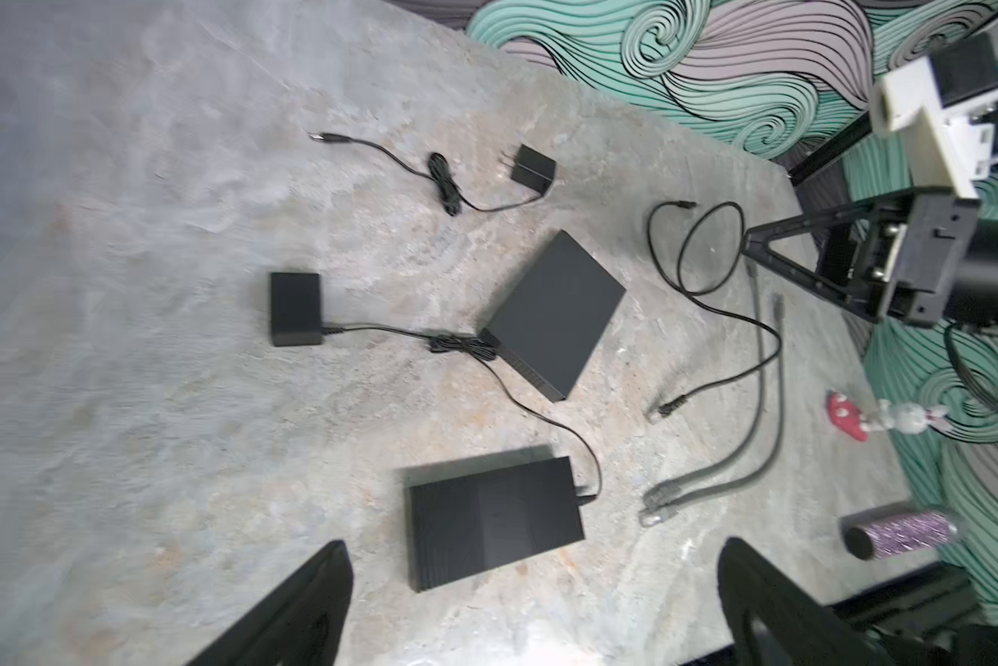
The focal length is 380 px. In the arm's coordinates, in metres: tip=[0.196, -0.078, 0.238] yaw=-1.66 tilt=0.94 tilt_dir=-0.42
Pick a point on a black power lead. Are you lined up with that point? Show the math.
Black power lead: pixel (443, 342)
Spot straight below the gripper: (403, 528)
Error right in the image ≈ 0.013 m
Error up in the image ≈ 0.142 m
Image right, in the arm's axes = (cos(yaw), sin(yaw)) = (cos(-1.66), sin(-1.66)) = (-0.089, -0.996)
Image up, in the arm's axes = (-sin(yaw), cos(yaw)) = (0.996, -0.089)
Move = error right × image right + error up × image up = 0.013 × (-0.089, -0.996) + 0.142 × (0.996, -0.089) = (0.140, -0.026) m
Goal = tip + move = (0.196, -0.078) + (0.140, -0.026) = (0.336, -0.104) m
Length of the move = √(0.140² + (-0.026)²) = 0.142 m
Lined up (within 0.02 m)? 0.142 ≥ 0.02, so no
